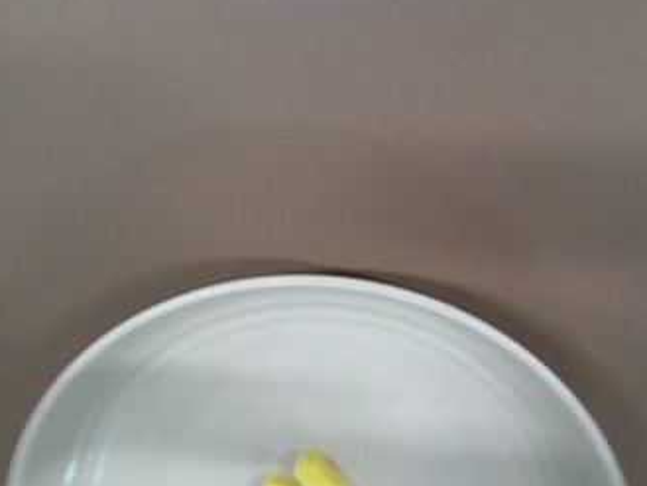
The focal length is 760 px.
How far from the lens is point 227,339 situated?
0.761 feet

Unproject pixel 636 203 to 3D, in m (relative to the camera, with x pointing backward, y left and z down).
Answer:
(-0.216, -0.090, -0.011)

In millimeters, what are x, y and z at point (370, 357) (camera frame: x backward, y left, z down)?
(-231, -15, 35)

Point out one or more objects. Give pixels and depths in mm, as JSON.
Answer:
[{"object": "plate", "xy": [531, 433], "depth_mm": 227}]

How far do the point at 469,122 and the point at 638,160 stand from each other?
0.05 m

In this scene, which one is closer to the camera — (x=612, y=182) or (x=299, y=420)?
(x=612, y=182)

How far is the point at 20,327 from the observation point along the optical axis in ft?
0.82

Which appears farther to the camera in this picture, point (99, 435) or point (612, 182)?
point (99, 435)

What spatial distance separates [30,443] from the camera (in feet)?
0.75

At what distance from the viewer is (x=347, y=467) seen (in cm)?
24.3

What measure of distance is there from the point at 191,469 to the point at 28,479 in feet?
0.16

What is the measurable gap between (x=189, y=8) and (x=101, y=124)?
4.2cm

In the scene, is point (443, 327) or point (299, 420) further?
point (299, 420)

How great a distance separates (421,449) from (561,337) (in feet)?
0.19

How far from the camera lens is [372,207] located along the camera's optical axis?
22.5 cm

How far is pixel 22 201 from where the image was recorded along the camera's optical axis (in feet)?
0.78

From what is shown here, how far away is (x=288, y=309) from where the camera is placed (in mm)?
225

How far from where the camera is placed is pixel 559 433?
0.723 feet
